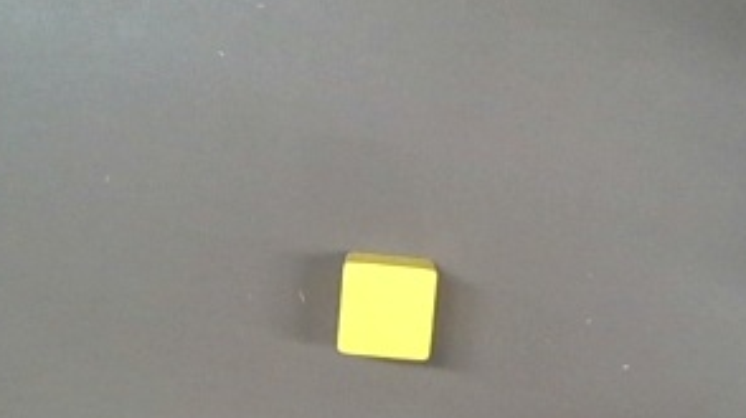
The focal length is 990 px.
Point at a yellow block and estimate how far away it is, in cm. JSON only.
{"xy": [389, 292], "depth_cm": 51.6}
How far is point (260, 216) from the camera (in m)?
0.560
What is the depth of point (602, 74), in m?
0.548
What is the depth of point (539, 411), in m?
0.581
